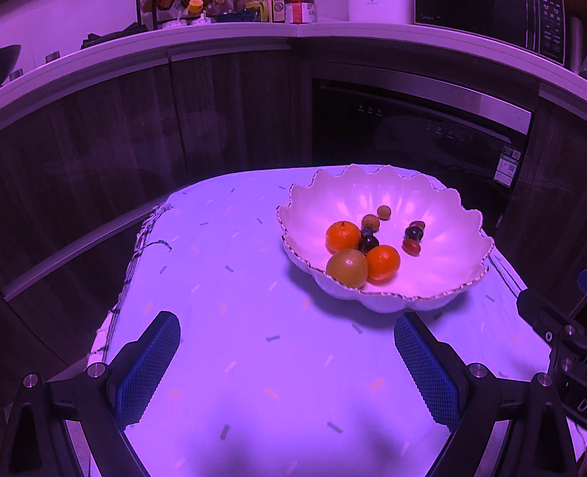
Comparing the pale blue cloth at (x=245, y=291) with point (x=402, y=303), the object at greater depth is the pale blue cloth at (x=245, y=291).
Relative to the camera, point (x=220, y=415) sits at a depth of 202 millimeters.
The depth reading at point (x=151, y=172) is 555 millimeters.
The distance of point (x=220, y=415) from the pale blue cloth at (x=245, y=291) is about 156 millimeters.
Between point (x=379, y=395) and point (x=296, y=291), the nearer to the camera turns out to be point (x=379, y=395).
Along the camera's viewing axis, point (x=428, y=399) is 75 millimeters out.
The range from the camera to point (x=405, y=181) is 425 millimeters.
